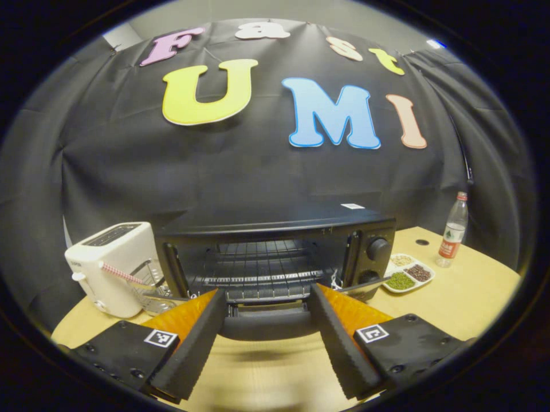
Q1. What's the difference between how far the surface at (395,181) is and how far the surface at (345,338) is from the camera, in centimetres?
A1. 55.7 centimeters.

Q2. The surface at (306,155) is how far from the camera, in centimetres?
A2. 55.5 centimeters.

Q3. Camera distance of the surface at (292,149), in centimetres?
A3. 54.4 centimeters.

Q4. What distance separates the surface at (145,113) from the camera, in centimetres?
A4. 42.9 centimeters.

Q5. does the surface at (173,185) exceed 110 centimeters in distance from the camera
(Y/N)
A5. N.

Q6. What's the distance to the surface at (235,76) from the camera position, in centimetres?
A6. 46.9 centimeters.

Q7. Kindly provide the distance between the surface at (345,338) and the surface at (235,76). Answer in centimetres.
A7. 72.9 centimeters.

